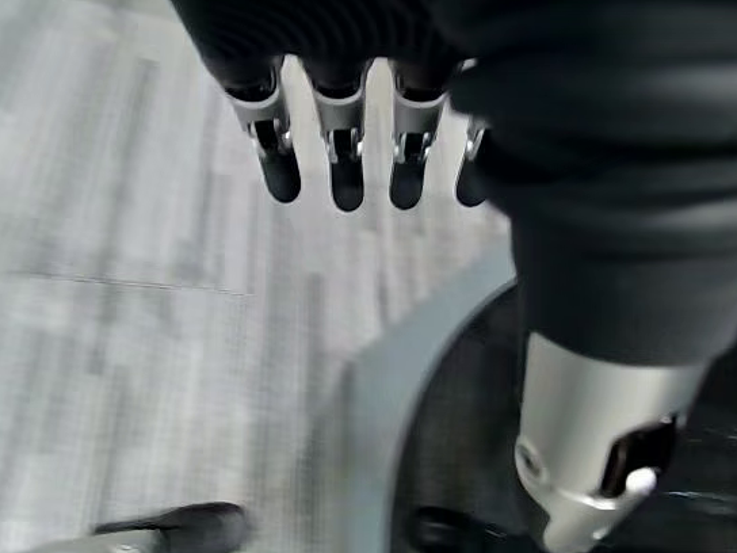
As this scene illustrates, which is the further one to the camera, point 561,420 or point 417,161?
point 417,161

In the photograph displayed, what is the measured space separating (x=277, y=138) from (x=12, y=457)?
0.562 m

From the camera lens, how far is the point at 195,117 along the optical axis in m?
0.775

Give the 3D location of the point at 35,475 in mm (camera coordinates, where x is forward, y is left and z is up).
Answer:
(485, 381, -228)

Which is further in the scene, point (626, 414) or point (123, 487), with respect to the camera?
point (123, 487)

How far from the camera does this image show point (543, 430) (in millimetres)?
79

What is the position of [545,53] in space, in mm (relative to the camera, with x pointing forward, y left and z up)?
(51, -21, 26)

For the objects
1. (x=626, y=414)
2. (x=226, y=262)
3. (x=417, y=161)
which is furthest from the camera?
(x=226, y=262)

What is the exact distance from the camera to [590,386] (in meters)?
0.068

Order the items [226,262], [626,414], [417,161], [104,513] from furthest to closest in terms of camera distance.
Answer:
1. [226,262]
2. [104,513]
3. [417,161]
4. [626,414]

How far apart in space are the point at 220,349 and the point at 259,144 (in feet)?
1.653

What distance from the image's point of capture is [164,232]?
0.662 metres

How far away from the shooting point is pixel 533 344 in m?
0.074

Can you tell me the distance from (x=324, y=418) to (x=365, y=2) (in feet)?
1.960

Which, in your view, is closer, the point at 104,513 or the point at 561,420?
the point at 561,420

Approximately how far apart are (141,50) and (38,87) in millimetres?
181

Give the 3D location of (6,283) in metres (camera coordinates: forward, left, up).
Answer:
(0.567, 0.467, -0.011)

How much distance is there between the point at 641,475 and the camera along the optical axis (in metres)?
0.074

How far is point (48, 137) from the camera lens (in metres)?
0.680

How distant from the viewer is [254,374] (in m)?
0.605

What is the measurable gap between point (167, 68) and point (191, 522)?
0.748m

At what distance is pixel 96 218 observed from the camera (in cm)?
64.2

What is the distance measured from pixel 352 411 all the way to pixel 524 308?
1.932 feet
